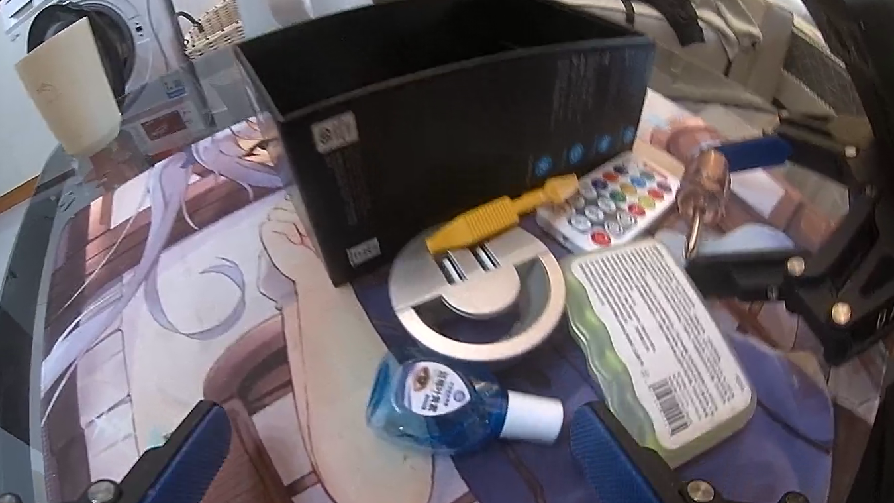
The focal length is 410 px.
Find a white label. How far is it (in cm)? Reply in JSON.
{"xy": [689, 382], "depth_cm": 9.8}
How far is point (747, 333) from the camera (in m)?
0.121
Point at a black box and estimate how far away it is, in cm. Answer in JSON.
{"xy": [420, 109], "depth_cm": 11.8}
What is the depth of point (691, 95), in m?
0.257
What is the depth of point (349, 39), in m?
0.193
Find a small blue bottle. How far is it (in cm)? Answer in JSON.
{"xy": [428, 405], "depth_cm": 10.6}
